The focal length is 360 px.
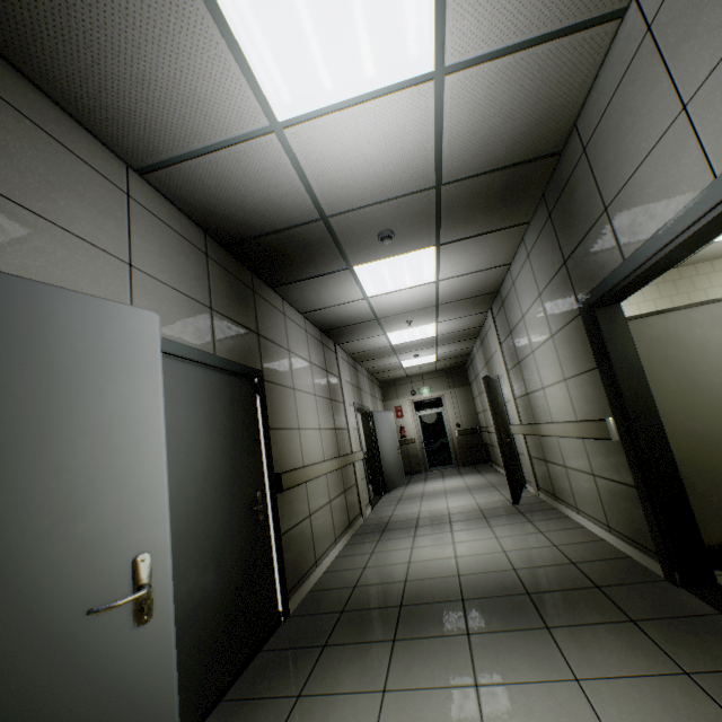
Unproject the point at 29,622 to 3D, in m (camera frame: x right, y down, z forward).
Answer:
(-0.93, 0.73, 1.01)

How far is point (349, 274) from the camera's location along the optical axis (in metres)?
4.31

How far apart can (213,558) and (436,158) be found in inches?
127

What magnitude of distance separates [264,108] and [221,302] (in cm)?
156

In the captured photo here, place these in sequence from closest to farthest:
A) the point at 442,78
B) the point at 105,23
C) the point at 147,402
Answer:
the point at 147,402 < the point at 105,23 < the point at 442,78

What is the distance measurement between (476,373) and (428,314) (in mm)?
4529

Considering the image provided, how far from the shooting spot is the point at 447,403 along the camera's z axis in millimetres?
12359

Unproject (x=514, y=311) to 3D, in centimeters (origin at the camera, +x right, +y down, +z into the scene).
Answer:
(219, -70, 514)

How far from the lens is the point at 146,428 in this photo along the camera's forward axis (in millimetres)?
1438

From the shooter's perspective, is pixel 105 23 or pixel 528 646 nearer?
pixel 105 23

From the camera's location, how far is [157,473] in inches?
56.4

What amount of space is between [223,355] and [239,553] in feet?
4.96

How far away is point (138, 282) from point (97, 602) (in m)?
1.71

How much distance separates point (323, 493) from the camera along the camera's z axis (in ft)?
15.3

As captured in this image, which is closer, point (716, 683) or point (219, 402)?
point (716, 683)

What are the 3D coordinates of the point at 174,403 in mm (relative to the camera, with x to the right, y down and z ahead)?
(-1179, 267, 2279)

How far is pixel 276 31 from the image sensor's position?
172 centimetres

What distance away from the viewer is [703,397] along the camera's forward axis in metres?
2.77

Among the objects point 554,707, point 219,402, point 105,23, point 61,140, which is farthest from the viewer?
point 219,402

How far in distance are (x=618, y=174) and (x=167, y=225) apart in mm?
3038

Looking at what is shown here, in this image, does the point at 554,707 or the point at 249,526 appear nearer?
the point at 554,707

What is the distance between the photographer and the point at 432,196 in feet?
10.3

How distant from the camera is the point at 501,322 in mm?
6043
